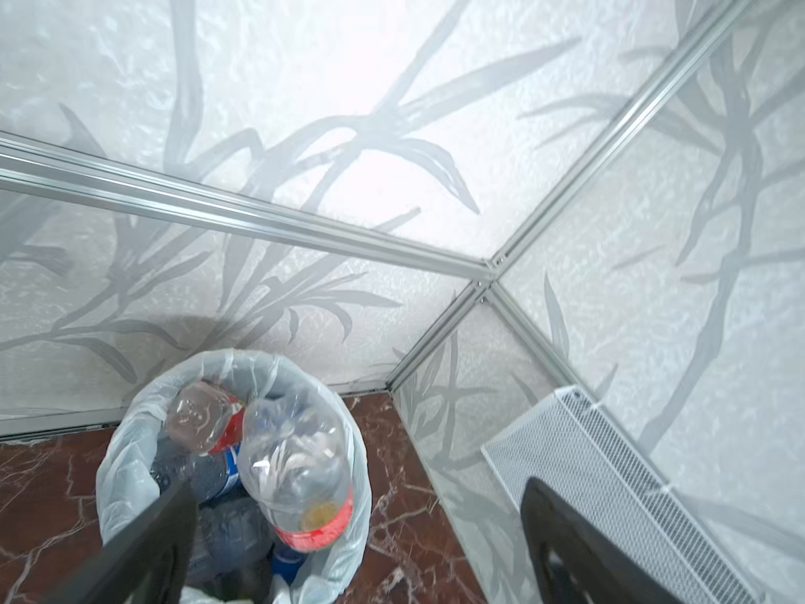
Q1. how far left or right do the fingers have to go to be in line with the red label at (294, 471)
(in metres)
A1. Around 0.061 m to the left.

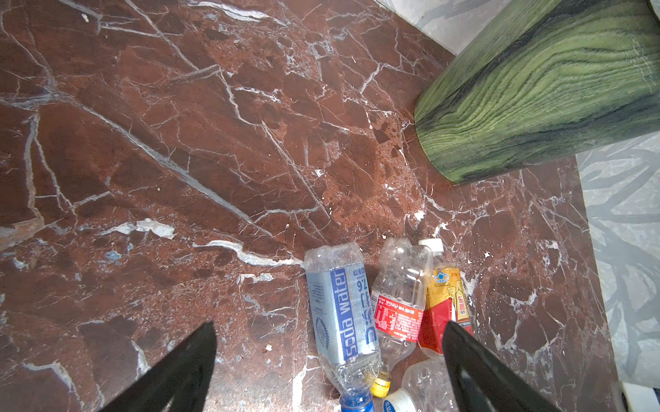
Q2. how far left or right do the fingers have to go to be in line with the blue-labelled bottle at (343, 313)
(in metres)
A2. Around 0.016 m to the right.

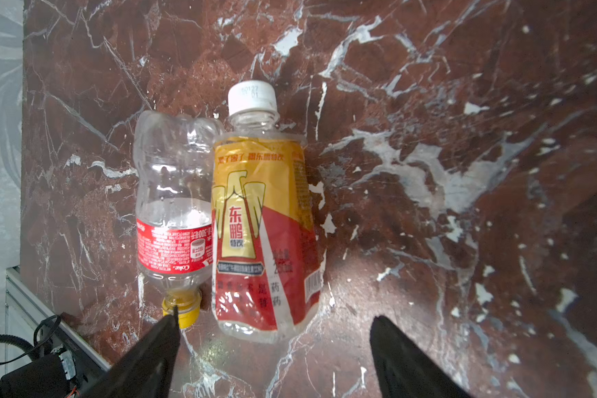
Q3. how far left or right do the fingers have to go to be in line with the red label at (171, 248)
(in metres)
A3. Around 0.064 m to the left.

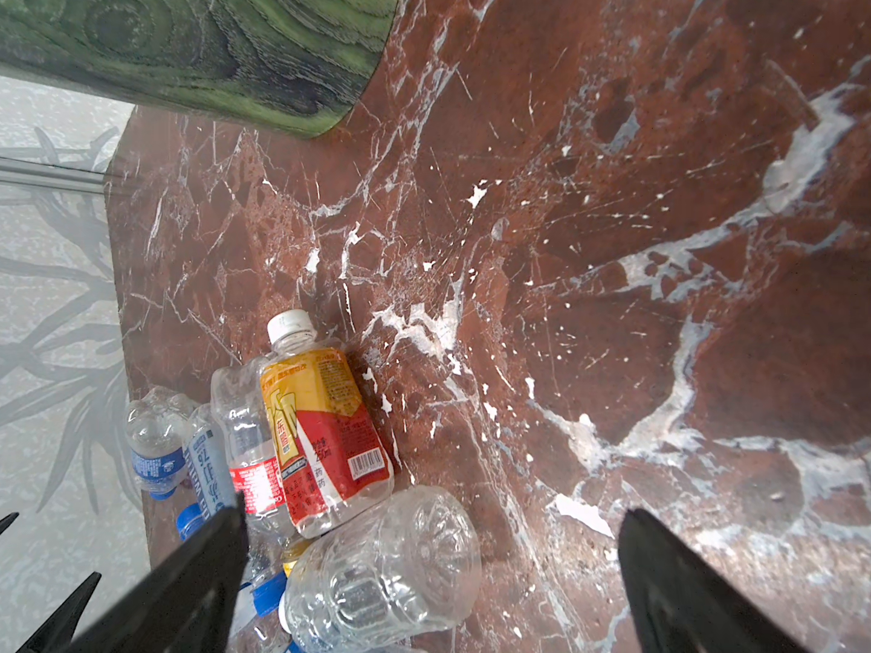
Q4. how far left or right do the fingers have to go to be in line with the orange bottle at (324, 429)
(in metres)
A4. Around 0.060 m to the left.

